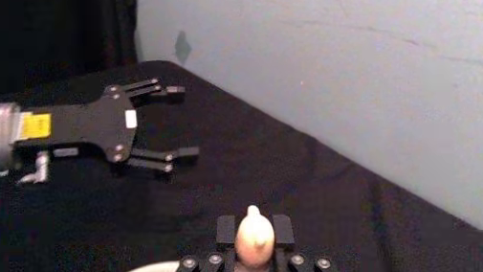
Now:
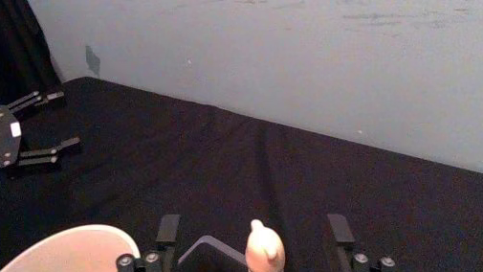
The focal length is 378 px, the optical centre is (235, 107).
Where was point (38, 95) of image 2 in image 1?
[157, 84]
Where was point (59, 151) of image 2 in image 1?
[174, 159]
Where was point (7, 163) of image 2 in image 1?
[118, 158]
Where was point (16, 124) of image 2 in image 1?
[132, 112]
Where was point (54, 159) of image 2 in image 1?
[168, 168]
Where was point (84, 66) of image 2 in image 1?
[170, 50]
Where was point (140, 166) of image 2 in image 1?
[229, 185]
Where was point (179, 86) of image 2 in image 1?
[276, 104]
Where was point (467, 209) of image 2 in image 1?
out of view
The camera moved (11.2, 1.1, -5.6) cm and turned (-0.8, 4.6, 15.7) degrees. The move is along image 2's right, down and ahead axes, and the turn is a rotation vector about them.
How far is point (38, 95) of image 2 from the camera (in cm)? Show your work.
Match in image 1: (157, 84)
Lens distortion: small
Without the rotation = (157, 84) rotated by (0.8, -4.6, -15.7) degrees = (121, 105)
Shift in x = 121 - 38 = 83 px
Pixels from centre = 121 - 235 = -114 px
Depth = (focal length * move right - pixels from centre * move ahead) / shift = (378 * 11.2 - (-114) * (-5.6)) / 83 = (4233.6 - 638.4) / 83 = 3595.2 / 83 = 43.3 cm
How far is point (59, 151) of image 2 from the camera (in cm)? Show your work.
Match in image 1: (174, 159)
Lens distortion: small
Without the rotation = (174, 159) rotated by (0.8, -4.6, -15.7) degrees = (159, 173)
Shift in x = 159 - 59 = 100 px
Pixels from centre = 159 - 235 = -76 px
Depth = (focal length * move right - pixels from centre * move ahead) / shift = (378 * 11.2 - (-76) * (-5.6)) / 100 = (4233.6 - 425.6) / 100 = 3808 / 100 = 38.1 cm
